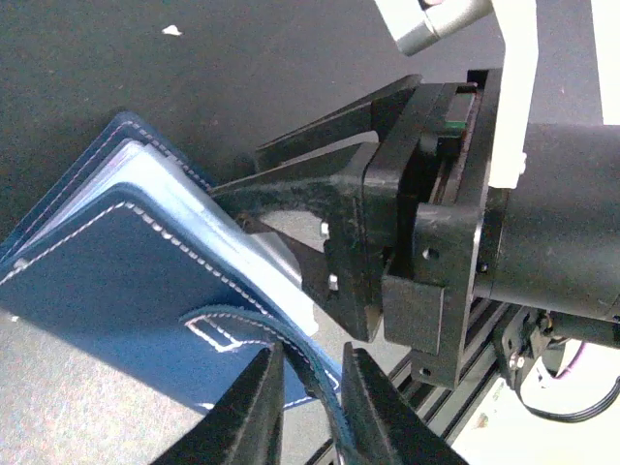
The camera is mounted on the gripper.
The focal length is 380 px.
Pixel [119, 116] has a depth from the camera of 14.2 centimeters.
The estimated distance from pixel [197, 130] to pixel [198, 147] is 0.7 centimeters.
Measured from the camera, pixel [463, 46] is 27.9 centimeters away.
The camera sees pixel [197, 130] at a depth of 16.3 centimeters.
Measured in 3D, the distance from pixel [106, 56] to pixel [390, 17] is 11.1 centimeters.
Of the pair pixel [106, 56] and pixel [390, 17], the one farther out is pixel [106, 56].
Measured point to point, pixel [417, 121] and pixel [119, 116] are 10.9 centimeters apart.
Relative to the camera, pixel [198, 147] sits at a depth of 16.4 centimeters.
